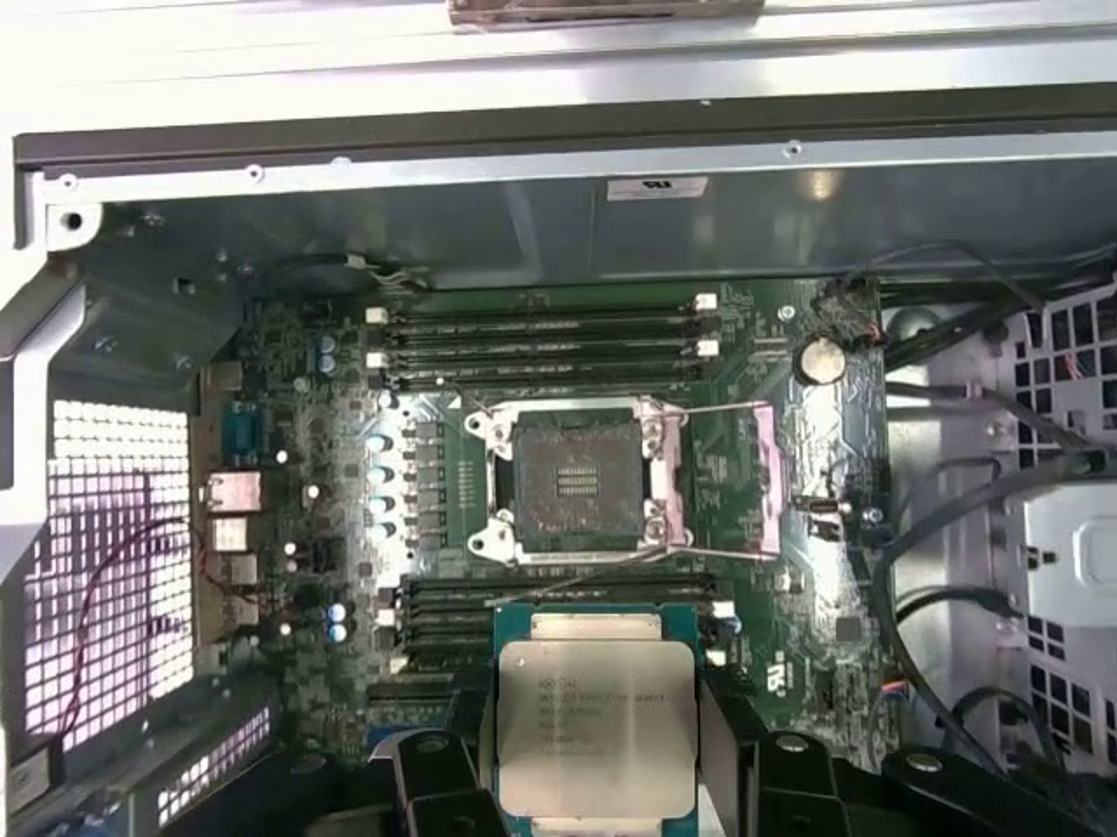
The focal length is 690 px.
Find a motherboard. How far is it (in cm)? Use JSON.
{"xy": [653, 443], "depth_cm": 31.6}
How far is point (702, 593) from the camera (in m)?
0.31
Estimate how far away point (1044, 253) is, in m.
0.29
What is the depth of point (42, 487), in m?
0.19
